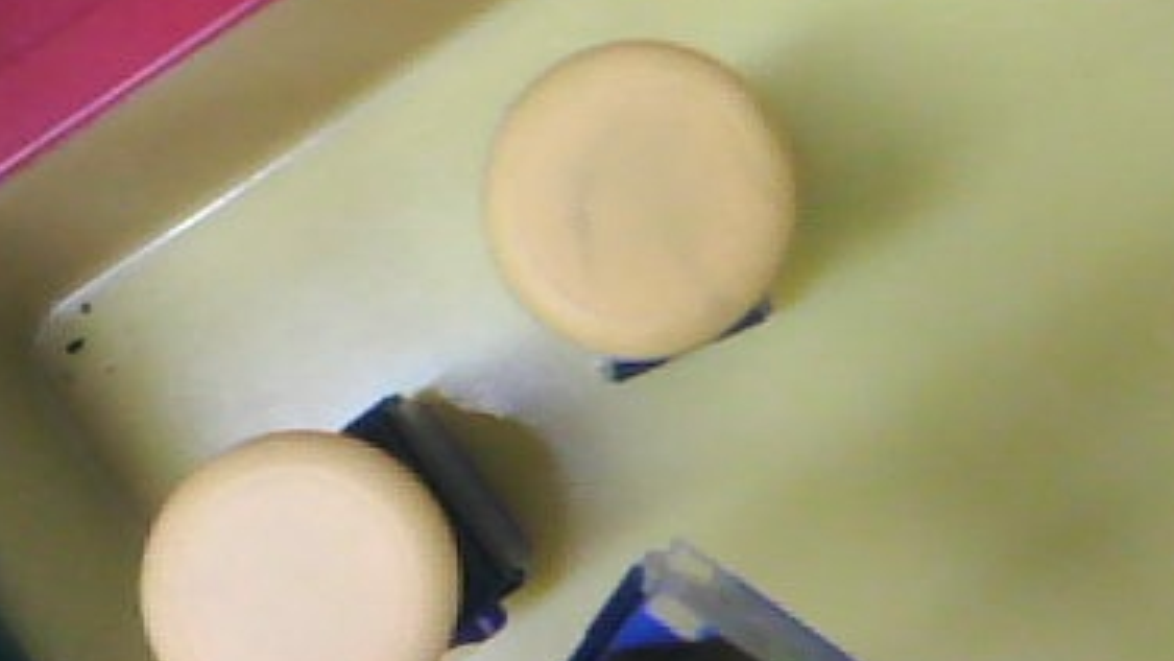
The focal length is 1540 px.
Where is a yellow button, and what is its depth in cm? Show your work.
Position in the image: (640, 208)
Endpoints: (530, 89), (749, 308)
Apparent size = √((749 − 530)² + (308 − 89)²) = 310 px
Actual size ≈ 3.7 cm
Distance = focal length × actual size / apparent size = 1540 × 3.7 / 310 = 18.4 cm
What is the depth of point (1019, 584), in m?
0.26
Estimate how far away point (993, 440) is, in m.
0.26
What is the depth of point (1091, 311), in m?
0.26
